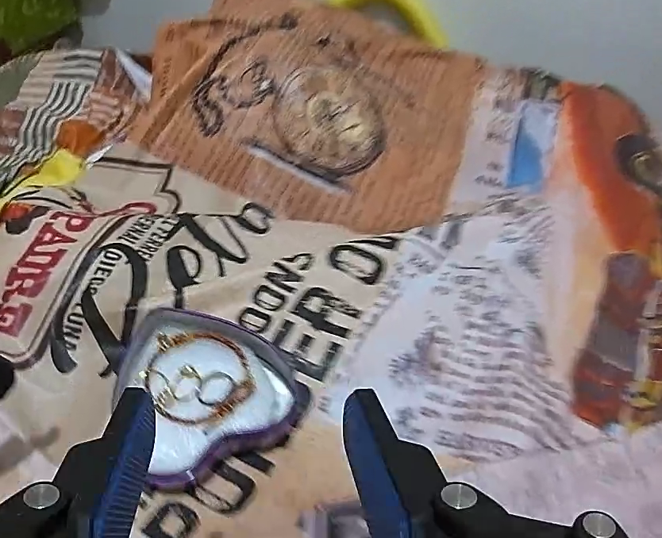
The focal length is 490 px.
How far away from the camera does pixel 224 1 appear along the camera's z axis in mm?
604

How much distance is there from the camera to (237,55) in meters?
0.509

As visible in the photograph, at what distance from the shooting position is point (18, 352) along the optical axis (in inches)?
10.26

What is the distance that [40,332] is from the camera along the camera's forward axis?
0.275 meters

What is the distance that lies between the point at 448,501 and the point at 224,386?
0.197 metres

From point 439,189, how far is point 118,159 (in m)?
0.348

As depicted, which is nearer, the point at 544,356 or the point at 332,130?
the point at 544,356

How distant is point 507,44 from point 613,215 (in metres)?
0.894

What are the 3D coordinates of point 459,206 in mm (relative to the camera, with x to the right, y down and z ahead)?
(136, -65, 503)

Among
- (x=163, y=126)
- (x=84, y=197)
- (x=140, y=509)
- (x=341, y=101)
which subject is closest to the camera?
(x=140, y=509)

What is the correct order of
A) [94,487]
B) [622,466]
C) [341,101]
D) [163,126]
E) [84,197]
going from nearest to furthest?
[94,487], [622,466], [84,197], [163,126], [341,101]

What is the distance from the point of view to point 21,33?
1.167 meters

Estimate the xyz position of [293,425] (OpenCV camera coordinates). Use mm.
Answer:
(-20, 89, 271)

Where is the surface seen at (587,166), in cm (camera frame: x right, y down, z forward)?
(32.6, -12.6, 54.5)

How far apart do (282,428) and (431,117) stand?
1.501 ft

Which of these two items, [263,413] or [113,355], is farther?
[113,355]

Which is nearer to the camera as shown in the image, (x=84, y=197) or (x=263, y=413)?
(x=263, y=413)

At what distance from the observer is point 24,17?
1.153m

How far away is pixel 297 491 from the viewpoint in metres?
0.239

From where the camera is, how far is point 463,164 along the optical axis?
560 mm

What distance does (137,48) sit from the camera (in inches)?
58.81

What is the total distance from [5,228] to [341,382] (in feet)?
0.939

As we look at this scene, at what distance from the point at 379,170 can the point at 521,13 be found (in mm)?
928
